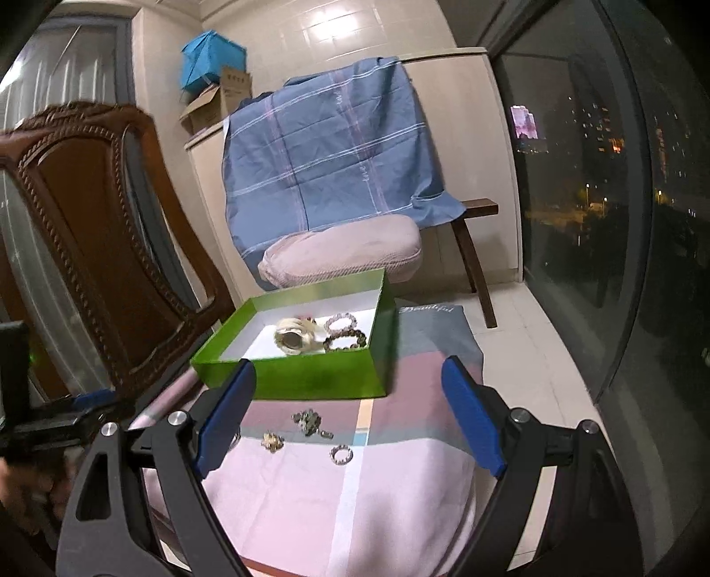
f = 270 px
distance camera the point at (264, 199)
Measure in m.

1.134 metres.

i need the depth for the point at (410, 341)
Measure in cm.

36.2 centimetres.

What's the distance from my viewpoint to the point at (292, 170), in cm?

109.2 centimetres.

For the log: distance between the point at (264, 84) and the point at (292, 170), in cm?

81.0 centimetres.

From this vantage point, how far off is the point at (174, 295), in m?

0.411 metres.

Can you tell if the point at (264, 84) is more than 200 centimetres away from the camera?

No.

